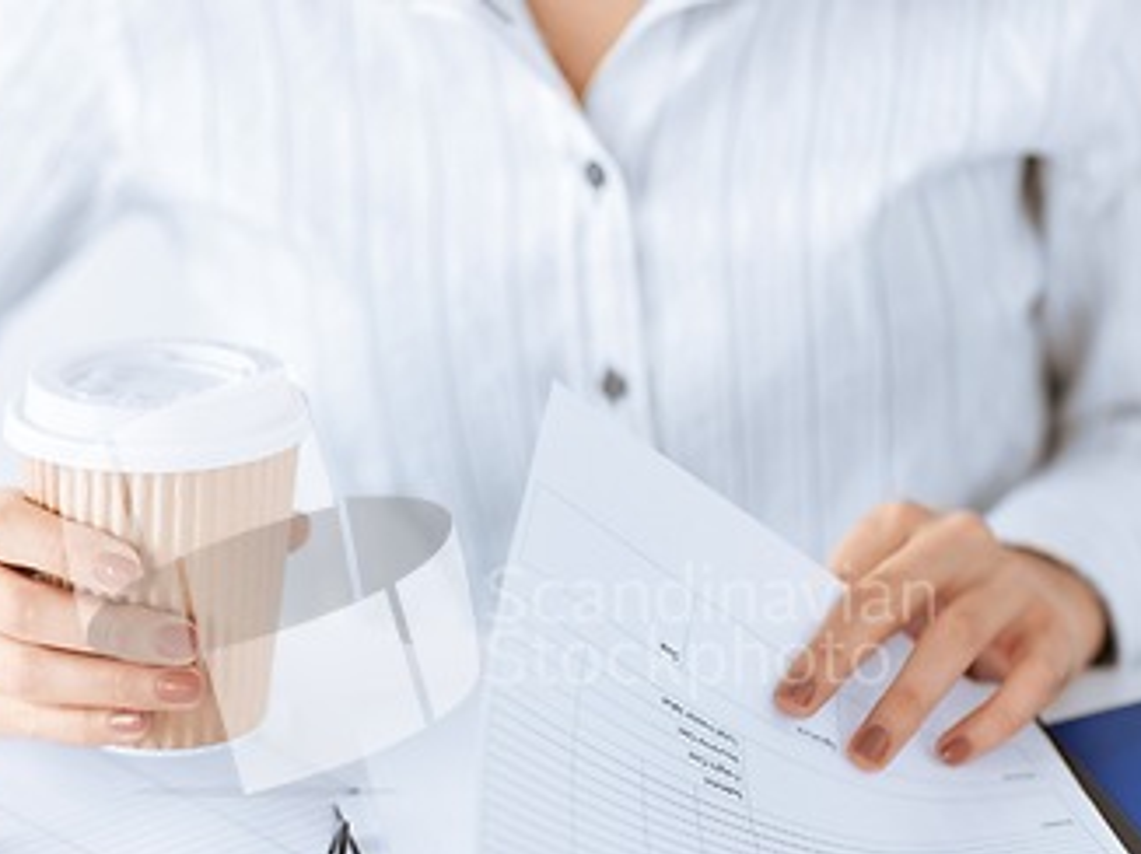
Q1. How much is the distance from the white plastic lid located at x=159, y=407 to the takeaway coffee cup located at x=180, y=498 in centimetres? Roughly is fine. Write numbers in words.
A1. three centimetres

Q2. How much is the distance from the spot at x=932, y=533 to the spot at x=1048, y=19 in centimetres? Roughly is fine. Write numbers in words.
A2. twenty-three centimetres

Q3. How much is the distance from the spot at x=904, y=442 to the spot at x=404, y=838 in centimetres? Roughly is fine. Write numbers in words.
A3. thirty-eight centimetres

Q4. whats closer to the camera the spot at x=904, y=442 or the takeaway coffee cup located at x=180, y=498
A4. the takeaway coffee cup located at x=180, y=498

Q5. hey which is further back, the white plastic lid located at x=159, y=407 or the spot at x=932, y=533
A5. the spot at x=932, y=533

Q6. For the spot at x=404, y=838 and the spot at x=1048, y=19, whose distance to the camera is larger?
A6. the spot at x=1048, y=19

